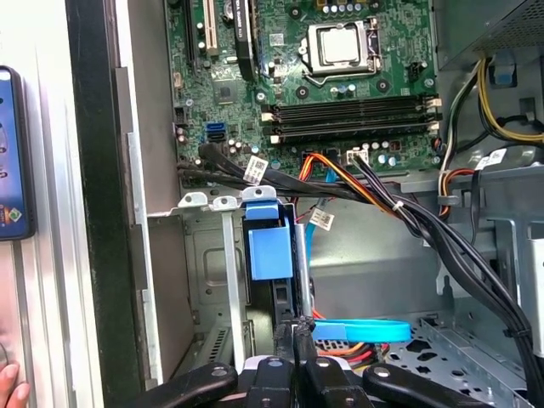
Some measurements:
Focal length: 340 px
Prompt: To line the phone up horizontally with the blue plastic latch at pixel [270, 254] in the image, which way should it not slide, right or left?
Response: left

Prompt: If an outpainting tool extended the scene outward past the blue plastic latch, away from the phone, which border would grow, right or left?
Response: right

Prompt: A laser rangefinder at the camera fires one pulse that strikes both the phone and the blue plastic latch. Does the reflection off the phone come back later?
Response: yes

